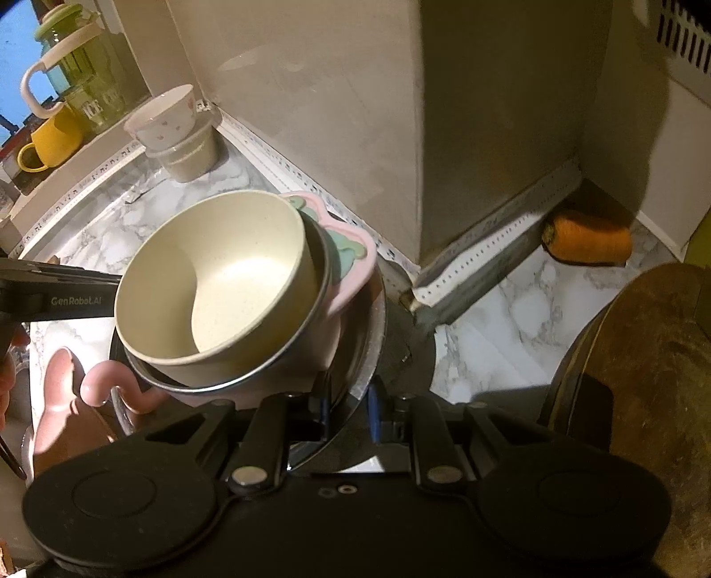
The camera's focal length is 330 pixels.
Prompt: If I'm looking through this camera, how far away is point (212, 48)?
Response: The camera is 25cm from point (212, 48).

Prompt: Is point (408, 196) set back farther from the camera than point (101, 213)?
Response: No

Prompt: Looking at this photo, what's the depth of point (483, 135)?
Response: About 14cm.

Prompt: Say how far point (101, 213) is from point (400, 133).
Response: Roughly 54cm.

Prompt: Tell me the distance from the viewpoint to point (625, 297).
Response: The camera is 17cm from point (625, 297).

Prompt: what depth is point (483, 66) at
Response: Its depth is about 11cm.

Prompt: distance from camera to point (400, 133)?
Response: That's 13cm.

